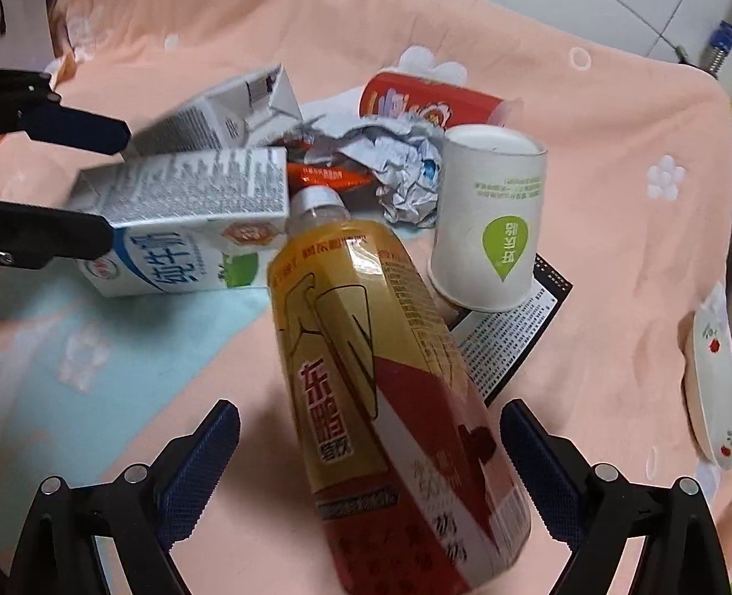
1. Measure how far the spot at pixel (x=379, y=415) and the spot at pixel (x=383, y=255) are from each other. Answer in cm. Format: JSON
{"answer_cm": 6.0}
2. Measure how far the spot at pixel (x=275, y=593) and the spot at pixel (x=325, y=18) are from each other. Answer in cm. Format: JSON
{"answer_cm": 42.5}
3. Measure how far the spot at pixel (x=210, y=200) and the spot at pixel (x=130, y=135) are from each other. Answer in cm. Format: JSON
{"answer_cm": 6.3}
